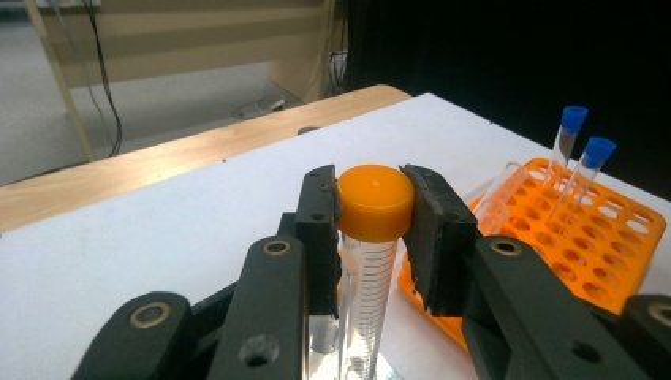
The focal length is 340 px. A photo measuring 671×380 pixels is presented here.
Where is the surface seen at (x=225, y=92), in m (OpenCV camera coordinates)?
(-0.642, -0.571, 2.006)

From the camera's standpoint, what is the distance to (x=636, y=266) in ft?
0.847

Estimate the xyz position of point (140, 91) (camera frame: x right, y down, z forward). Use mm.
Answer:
(-1042, -530, 1822)

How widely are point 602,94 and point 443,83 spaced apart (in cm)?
51.3

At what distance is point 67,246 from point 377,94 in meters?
0.517

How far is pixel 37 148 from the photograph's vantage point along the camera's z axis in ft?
4.806

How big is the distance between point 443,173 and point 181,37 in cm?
136.3

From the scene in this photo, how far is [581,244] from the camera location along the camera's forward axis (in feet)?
0.915

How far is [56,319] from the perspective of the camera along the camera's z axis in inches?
9.02

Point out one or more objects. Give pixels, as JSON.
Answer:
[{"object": "clear graduated plastic tube", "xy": [367, 277]}]

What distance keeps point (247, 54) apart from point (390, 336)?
1.609 metres

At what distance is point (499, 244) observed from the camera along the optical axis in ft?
0.238

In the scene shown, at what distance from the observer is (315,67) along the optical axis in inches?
73.32

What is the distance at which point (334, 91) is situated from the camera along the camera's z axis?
1.846 metres

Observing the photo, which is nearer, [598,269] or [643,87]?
[598,269]

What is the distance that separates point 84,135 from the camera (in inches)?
53.68

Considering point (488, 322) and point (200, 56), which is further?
point (200, 56)

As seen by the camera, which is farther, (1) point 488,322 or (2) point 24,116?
(2) point 24,116
